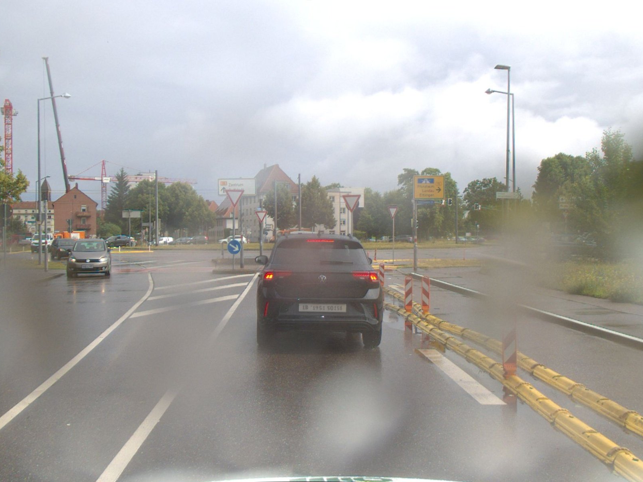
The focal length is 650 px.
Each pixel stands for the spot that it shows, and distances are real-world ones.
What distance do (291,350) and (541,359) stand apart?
3075mm

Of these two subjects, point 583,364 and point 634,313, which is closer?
point 583,364

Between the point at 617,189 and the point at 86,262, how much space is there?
964 inches

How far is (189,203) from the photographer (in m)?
26.8

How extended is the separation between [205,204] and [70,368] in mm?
19531

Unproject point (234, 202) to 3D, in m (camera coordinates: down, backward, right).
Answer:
(-1.53, -27.14, -3.66)

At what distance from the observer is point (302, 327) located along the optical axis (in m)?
8.44

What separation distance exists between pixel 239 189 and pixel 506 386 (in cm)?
2518

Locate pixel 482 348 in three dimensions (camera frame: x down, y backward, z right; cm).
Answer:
(133, -849, 209)

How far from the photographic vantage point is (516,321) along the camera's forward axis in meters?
7.02

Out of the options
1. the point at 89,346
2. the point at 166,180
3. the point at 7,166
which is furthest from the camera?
the point at 7,166

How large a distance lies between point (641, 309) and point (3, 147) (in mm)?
40113

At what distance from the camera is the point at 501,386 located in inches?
275

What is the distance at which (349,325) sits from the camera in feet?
28.0

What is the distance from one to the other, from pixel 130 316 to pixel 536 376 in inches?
330

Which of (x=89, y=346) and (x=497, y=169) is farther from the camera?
(x=497, y=169)

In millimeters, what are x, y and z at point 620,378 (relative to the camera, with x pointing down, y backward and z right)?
(1428, -7145, 3251)

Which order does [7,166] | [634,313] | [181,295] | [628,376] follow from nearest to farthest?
[628,376]
[634,313]
[181,295]
[7,166]

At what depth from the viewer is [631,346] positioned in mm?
9519

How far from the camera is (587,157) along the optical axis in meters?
31.6

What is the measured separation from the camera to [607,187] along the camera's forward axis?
31009 millimetres

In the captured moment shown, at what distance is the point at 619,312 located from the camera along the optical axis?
40.5ft

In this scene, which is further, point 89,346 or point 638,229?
point 638,229
